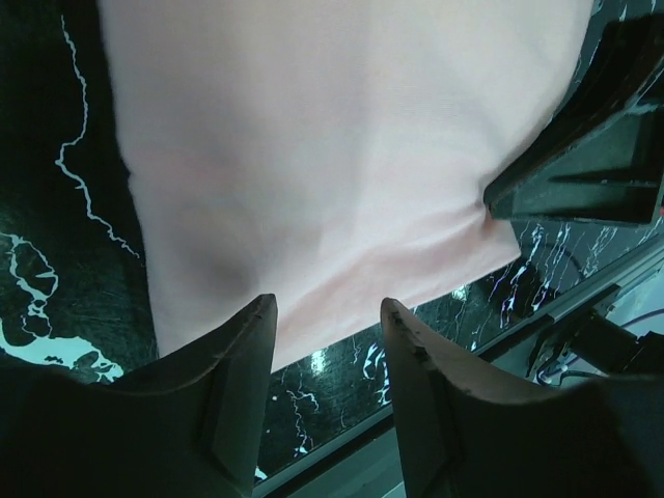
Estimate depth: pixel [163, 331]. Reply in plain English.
Pixel [163, 331] appears at a camera distance of 17.9 centimetres.
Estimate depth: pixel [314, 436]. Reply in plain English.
Pixel [314, 436] appears at a camera distance of 30.1 centimetres.
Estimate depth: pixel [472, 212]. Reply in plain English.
Pixel [472, 212] appears at a camera distance of 25.7 centimetres.
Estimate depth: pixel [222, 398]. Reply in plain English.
Pixel [222, 398] appears at a camera distance of 8.0 centimetres.
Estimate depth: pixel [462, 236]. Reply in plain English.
Pixel [462, 236] appears at a camera distance of 26.6 centimetres.
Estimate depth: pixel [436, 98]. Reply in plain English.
Pixel [436, 98] appears at a camera distance of 19.0 centimetres.
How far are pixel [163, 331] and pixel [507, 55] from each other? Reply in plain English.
From pixel [163, 331] to pixel [507, 55] it is 21.0 centimetres.
